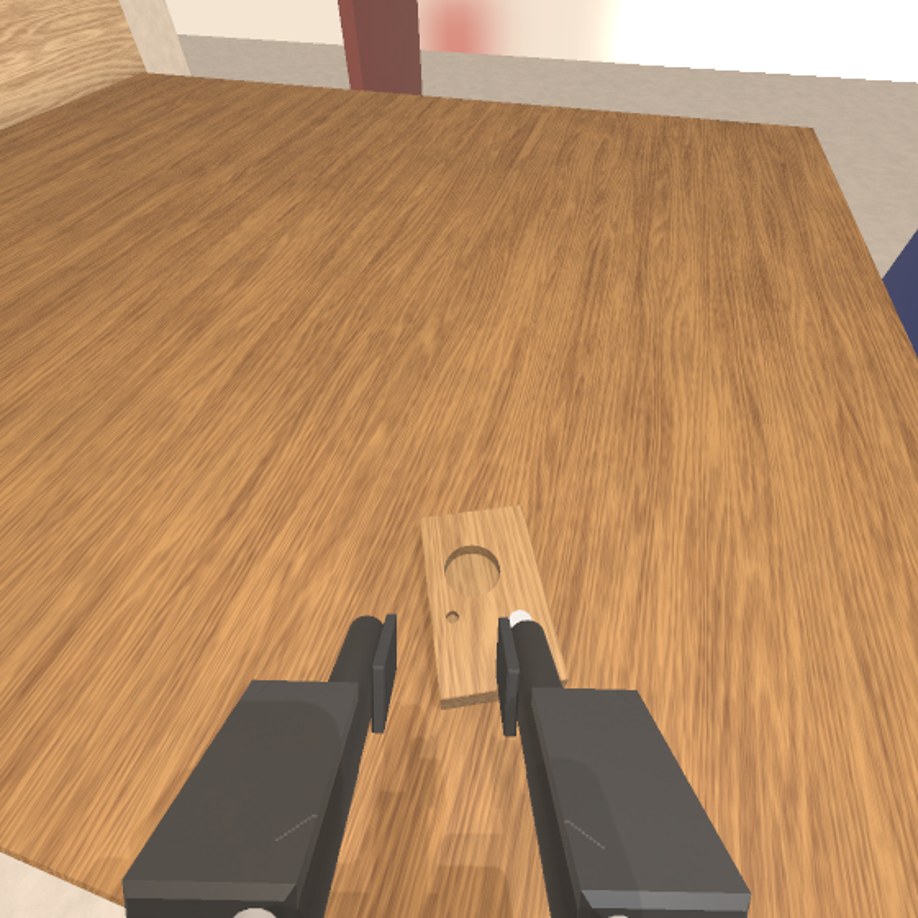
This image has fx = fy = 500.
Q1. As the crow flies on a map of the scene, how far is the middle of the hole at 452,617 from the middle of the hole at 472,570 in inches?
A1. Roughly 1.1 inches

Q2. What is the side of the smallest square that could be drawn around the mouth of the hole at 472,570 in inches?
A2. Roughly 1.2 inches

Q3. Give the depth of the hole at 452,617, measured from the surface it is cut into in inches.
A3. Roughly 0.2 inches

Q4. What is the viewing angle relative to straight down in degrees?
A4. Roughly 39°

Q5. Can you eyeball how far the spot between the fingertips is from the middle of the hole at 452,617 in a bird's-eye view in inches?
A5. Roughly 2.3 inches

